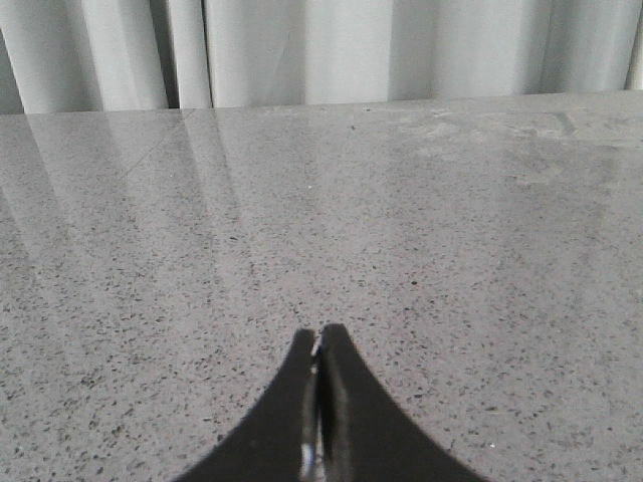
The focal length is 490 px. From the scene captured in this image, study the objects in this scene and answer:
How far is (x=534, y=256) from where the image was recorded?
0.296 metres

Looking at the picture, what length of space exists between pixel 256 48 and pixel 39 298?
1.459 feet

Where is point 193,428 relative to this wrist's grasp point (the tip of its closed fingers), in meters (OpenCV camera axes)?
(-0.052, 0.047, 0.081)

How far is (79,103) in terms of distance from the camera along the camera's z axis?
0.691 meters

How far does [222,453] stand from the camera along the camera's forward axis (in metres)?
0.067

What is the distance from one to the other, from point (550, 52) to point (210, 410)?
2.037ft

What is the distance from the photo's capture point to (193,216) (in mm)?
368

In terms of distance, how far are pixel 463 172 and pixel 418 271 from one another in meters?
0.162

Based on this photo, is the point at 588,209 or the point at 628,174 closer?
the point at 588,209

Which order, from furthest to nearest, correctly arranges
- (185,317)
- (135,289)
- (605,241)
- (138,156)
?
1. (138,156)
2. (605,241)
3. (135,289)
4. (185,317)

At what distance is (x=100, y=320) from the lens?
0.856 feet

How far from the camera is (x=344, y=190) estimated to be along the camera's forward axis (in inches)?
15.67

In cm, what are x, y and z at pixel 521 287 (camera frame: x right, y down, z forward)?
(11.0, 3.2, 26.9)

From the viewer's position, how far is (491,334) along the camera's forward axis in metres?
0.237

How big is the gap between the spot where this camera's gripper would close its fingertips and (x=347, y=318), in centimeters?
13.7

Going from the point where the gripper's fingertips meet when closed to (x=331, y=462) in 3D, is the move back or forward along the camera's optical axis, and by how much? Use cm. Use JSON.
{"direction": "back", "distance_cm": 2.7}

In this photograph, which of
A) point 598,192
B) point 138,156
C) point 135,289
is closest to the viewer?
point 135,289

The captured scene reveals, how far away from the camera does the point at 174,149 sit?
51.0 centimetres

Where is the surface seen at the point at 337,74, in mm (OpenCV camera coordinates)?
(24, -198, 636)

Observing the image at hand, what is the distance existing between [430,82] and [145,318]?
50.9 centimetres

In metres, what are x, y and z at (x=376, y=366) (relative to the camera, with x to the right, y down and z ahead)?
(0.026, 0.061, 0.222)

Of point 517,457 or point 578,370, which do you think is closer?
point 517,457

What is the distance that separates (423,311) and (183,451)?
13.1 centimetres

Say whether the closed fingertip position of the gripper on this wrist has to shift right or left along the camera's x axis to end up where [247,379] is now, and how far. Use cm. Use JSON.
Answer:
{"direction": "left", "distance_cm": 3.4}

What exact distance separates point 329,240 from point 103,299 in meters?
0.139

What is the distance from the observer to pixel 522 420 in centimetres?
19.3
